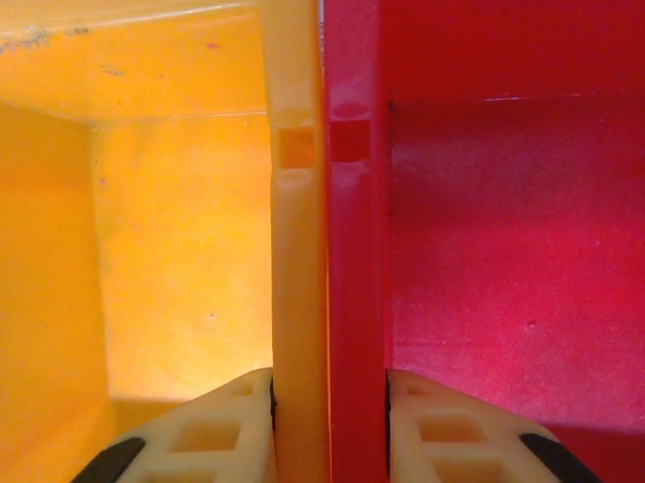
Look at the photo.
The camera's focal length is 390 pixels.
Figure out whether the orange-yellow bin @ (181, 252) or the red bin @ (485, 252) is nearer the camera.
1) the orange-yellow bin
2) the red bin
2) the red bin
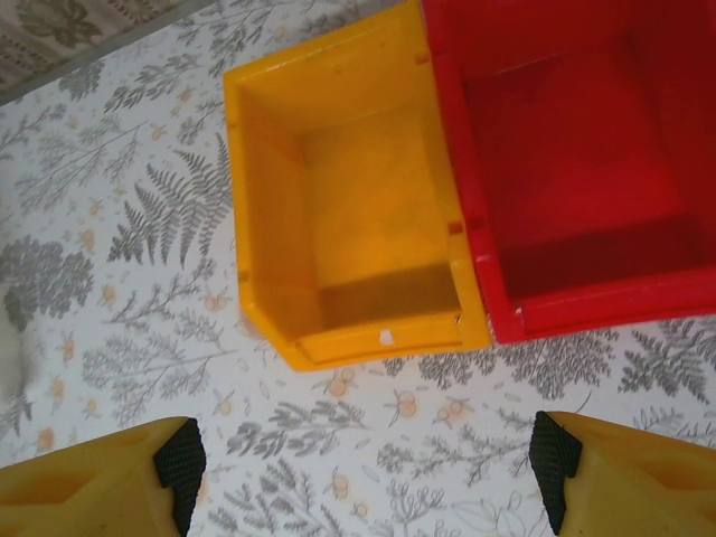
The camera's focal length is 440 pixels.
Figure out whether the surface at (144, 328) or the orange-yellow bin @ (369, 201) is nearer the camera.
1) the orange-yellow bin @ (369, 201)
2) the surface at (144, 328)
1) the orange-yellow bin @ (369, 201)
